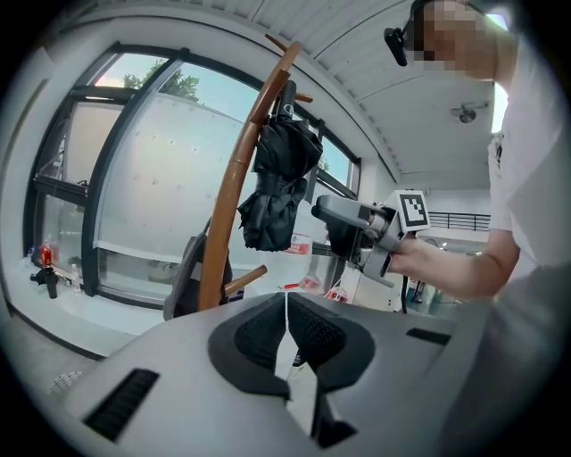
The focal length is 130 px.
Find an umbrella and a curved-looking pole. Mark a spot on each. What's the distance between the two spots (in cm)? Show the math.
Umbrella: at (277, 187), depth ≈ 18.3 cm
Curved-looking pole: at (227, 223), depth ≈ 17.3 cm
Offset across the image ≈ 8.3 cm
Depth offset = 18.3 - 17.3 = 1.0 cm
Total distance = √(offset across the image² + depth offset²) = √(8.3² + 1.0²) = 8.4 cm
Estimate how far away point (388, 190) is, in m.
1.96
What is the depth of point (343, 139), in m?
1.60
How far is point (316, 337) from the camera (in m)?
0.07
